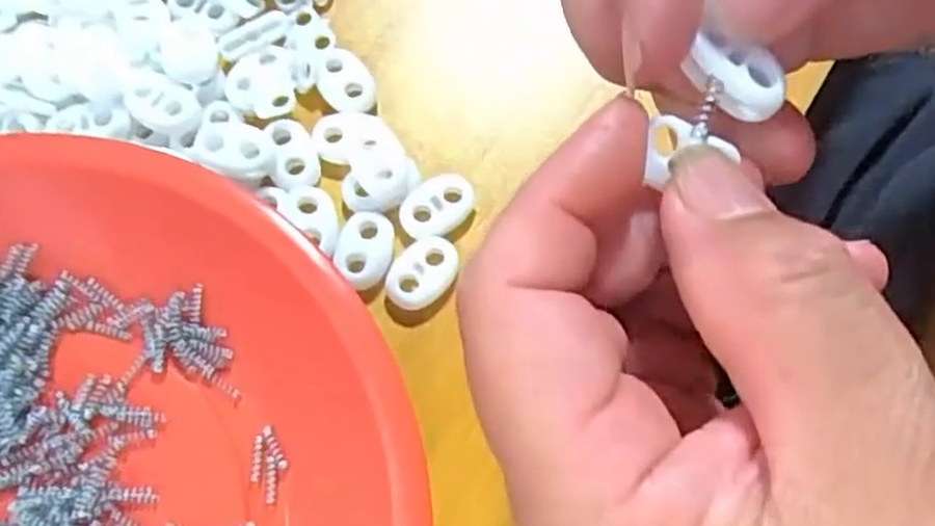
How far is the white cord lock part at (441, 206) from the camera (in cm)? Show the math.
Opposite edges: (399, 206), (475, 206)
Physical span ≈ 2.1 cm
Span in pixels = 475 − 399 = 76 px
Focal length ≈ 770 px
Distance from the camera = focal length × physical span / span in pixels = 770 × 2.1 / 76 = 21.3 cm
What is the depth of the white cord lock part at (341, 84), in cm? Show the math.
Opposite edges: (343, 48), (343, 112)
Physical span ≈ 1.9 cm
Span in pixels = 112 − 48 = 64 px
Distance from the camera = focal length × physical span / span in pixels = 770 × 1.9 / 64 = 22.9 cm
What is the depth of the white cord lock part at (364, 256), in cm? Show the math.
Opposite edges: (365, 211), (364, 291)
Physical span ≈ 2.2 cm
Span in pixels = √((365 − 364)² + (291 − 211)²) = 80 px
Distance from the camera = focal length × physical span / span in pixels = 770 × 2.2 / 80 = 21.2 cm
